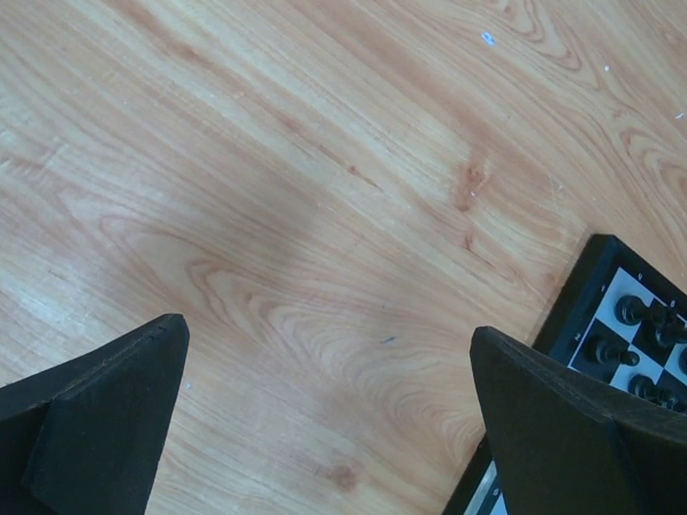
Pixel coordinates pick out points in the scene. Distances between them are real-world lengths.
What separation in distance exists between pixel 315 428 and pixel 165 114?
16.6 centimetres

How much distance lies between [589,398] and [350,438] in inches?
7.23

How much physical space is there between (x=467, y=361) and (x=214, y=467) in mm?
143

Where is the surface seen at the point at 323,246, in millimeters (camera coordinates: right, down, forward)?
(-10, -5, 246)

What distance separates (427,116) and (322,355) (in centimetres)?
13.5

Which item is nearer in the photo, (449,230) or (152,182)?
(152,182)

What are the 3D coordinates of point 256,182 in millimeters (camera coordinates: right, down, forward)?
(-41, -35, 234)

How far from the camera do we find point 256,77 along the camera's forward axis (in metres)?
0.233

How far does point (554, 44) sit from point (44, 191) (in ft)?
0.904

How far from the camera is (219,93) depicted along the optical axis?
22.8cm

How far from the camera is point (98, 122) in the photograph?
211 mm

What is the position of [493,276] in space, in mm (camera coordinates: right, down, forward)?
(83, 11, 278)

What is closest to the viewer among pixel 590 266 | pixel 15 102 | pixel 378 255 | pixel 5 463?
pixel 5 463

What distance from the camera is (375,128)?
0.831 feet

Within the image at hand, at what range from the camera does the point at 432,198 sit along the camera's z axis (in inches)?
10.42

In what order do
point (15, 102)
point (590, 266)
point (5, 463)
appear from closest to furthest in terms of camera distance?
point (5, 463) → point (15, 102) → point (590, 266)

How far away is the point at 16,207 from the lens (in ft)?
0.663

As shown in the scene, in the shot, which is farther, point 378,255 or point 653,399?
point 653,399

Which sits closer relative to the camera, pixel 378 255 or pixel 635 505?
pixel 635 505

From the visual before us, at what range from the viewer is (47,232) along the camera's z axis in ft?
0.676

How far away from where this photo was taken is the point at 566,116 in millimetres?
291

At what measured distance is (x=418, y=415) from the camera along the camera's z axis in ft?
0.872

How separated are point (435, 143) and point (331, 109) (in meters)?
0.059
